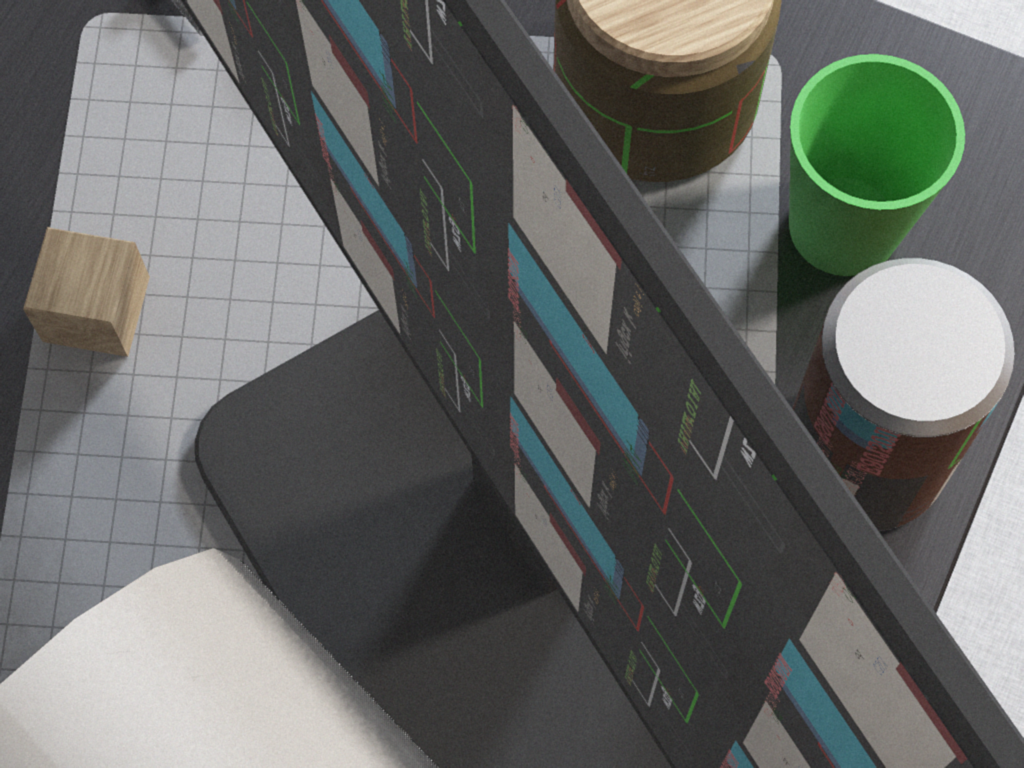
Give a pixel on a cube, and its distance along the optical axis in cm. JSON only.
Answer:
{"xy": [87, 291], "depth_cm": 79.9}

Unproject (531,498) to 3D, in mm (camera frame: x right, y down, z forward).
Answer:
(6, 36, 640)

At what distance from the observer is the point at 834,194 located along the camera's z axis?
760mm

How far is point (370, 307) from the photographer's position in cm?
83.5

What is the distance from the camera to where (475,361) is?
60.4 centimetres

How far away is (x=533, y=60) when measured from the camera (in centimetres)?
40.9

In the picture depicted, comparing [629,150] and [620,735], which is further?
[629,150]

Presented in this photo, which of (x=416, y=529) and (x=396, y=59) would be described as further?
(x=416, y=529)

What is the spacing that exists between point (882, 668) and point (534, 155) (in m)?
0.126

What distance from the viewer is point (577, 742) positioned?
2.498 feet

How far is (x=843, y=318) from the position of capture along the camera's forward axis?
70.1 centimetres

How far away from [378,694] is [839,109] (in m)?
0.291

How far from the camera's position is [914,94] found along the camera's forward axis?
0.788 meters

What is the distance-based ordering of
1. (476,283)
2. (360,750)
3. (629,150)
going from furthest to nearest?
1. (629,150)
2. (476,283)
3. (360,750)

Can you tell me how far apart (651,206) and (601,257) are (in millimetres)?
439

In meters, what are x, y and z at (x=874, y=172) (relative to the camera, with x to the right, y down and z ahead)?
(0.150, -0.087, 0.841)

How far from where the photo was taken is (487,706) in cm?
76.6

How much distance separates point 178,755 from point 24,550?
0.409m
